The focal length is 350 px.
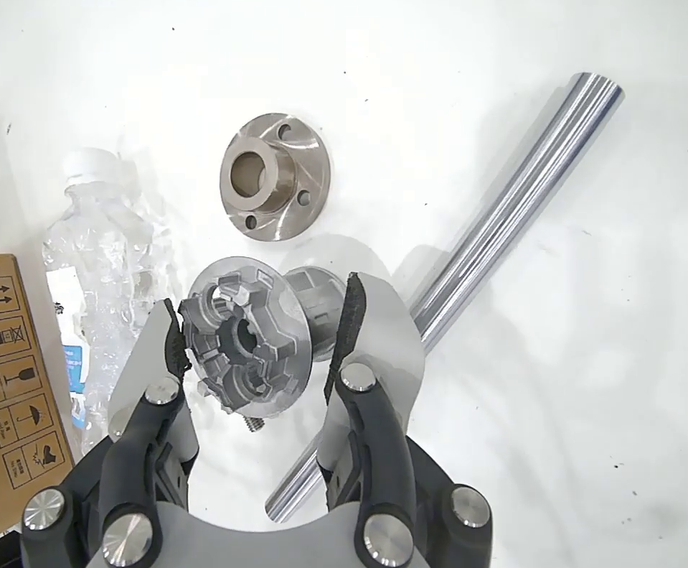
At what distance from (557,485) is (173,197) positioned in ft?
0.741

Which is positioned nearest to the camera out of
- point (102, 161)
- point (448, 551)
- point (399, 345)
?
point (448, 551)

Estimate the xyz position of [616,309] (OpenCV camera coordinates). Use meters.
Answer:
(0.089, 0.009, 0.124)

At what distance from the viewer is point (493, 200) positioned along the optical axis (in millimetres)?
133

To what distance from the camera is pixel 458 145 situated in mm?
134

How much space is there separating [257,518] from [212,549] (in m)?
0.172

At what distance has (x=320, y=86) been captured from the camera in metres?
0.148

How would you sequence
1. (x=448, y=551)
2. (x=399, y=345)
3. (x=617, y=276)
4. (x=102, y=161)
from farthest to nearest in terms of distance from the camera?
(x=102, y=161), (x=617, y=276), (x=399, y=345), (x=448, y=551)

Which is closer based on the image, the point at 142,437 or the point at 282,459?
the point at 142,437

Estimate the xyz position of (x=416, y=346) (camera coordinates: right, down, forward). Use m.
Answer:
(0.017, 0.016, 0.091)

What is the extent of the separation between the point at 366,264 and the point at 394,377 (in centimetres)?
7.3

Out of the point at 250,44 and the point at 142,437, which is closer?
the point at 142,437

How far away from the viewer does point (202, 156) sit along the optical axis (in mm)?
174

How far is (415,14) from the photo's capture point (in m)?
0.133

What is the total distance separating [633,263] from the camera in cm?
12.1

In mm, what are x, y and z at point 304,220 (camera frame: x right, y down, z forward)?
(-19, -27, 147)

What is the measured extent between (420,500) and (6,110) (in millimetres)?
383

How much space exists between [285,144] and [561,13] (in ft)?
0.336

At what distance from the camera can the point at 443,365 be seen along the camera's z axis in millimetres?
147

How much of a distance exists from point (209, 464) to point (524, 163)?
0.747ft

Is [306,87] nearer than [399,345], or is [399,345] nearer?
[399,345]

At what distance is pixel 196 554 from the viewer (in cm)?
5.4

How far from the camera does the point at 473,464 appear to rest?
0.484 feet
